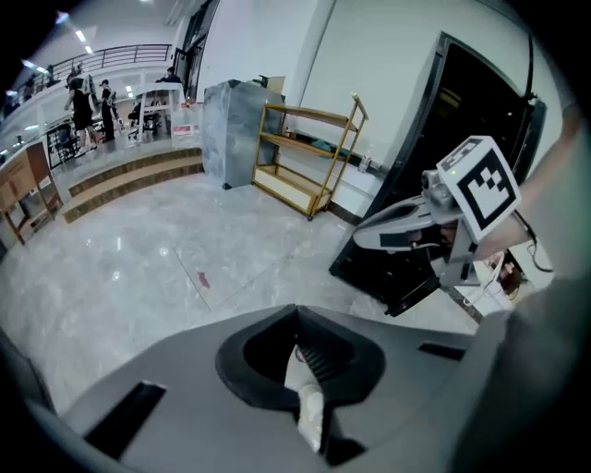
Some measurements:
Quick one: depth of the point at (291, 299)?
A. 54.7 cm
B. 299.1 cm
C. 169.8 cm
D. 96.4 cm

A

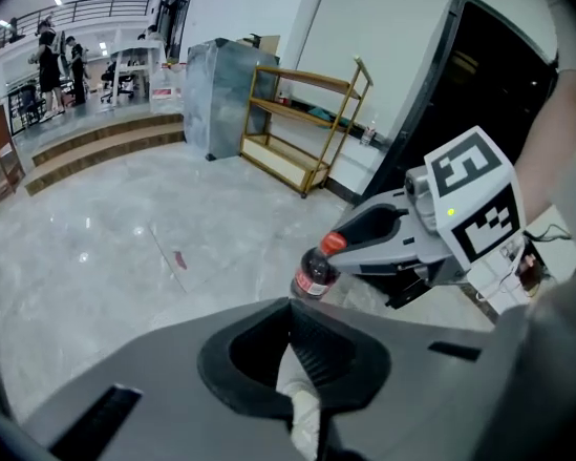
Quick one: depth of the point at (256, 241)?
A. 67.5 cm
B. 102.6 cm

A

